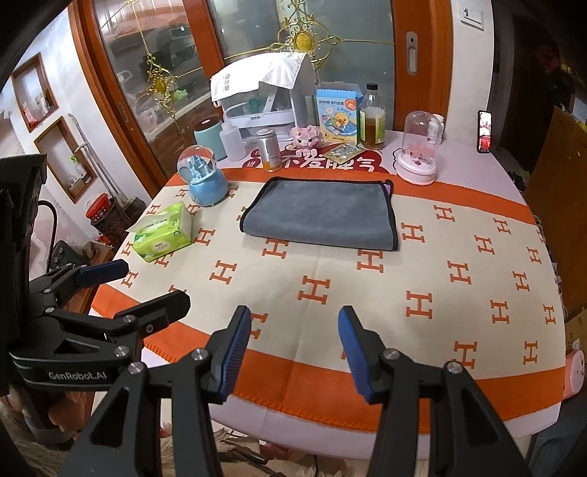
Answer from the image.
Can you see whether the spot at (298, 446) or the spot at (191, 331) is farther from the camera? the spot at (191, 331)
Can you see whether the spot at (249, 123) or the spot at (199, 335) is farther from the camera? the spot at (249, 123)
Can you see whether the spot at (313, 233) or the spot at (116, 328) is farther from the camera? the spot at (313, 233)
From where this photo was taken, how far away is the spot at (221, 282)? 399 mm
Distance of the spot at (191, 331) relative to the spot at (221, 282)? 106 mm
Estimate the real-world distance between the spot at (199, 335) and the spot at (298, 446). 239 mm
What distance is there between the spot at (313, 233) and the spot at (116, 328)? 355 mm
